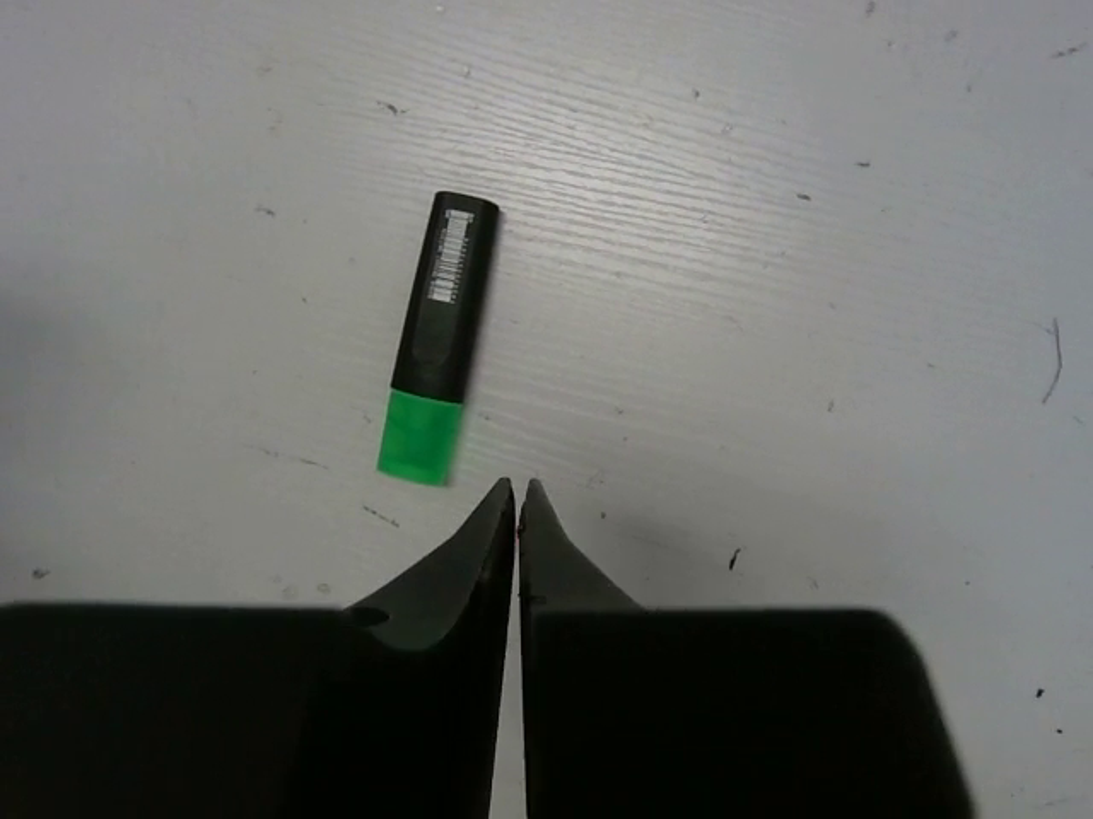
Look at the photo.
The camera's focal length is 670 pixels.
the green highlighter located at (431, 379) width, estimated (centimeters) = 2.6
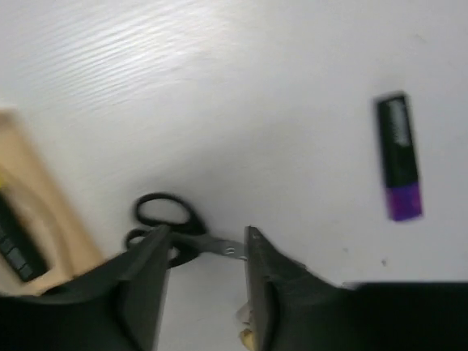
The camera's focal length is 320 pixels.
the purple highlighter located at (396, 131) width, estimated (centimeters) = 2.5
